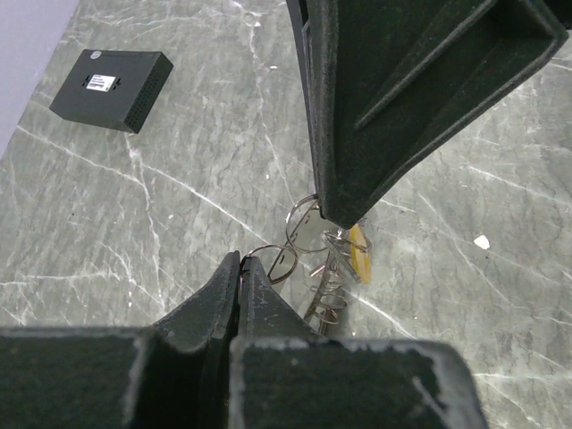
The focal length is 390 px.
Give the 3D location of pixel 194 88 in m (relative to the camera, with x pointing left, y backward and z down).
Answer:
(0.106, -0.440, -0.145)

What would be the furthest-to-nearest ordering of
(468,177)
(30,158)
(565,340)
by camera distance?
(30,158)
(468,177)
(565,340)

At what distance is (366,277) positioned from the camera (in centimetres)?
29.1

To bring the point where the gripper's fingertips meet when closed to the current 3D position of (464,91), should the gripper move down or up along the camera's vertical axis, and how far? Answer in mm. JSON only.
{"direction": "up", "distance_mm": 54}

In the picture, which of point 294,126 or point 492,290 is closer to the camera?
point 492,290

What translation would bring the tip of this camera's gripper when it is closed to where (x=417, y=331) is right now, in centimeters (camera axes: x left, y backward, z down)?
(-10.5, -11.8, 6.1)

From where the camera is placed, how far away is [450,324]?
0.26 meters

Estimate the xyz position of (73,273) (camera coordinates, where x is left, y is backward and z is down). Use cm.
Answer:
(23.2, -40.4, 6.5)

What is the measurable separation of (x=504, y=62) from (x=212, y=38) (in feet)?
1.37

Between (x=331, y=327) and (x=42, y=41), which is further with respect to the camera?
(x=42, y=41)

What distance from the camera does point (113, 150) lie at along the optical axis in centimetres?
45.4

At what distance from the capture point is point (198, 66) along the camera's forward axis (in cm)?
45.1

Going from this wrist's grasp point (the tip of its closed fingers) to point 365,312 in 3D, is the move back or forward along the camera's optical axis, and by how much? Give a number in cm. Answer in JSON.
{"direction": "forward", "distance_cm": 13.4}

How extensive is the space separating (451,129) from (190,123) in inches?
13.71

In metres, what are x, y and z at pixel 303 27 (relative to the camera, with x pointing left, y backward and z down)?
(-0.005, -0.115, -0.055)

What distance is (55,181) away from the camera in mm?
474

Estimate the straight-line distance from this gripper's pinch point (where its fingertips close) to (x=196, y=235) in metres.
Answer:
0.23

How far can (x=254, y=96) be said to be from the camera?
401 mm

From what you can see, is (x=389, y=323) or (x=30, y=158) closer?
(x=389, y=323)

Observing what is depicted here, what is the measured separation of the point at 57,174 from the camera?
478mm

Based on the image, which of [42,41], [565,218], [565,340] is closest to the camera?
[565,340]

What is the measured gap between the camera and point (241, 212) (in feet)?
1.16

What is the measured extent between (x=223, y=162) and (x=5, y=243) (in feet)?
1.05

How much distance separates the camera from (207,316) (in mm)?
86

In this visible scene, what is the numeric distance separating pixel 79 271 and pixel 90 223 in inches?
2.15

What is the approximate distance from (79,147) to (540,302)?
50.5cm
